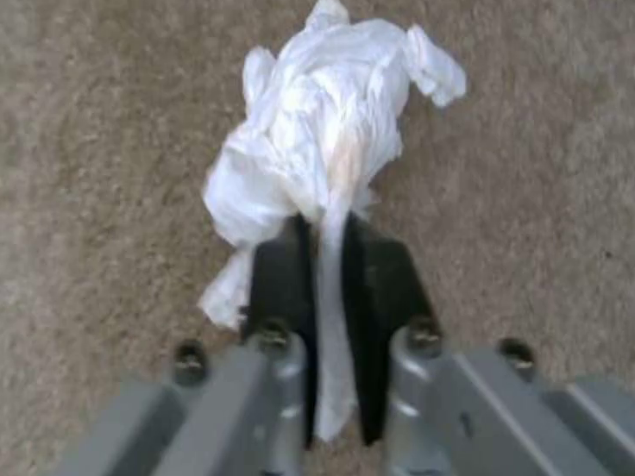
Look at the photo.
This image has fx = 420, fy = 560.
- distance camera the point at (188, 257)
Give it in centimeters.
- 14.0 cm.
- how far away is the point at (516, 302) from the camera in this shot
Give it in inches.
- 6.7 in.
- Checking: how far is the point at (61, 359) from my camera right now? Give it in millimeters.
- 127 mm.
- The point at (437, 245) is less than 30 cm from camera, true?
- Yes.
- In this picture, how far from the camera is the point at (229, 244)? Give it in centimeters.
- 14.1 cm.
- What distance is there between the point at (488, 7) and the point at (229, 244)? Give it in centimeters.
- 13.6 cm.
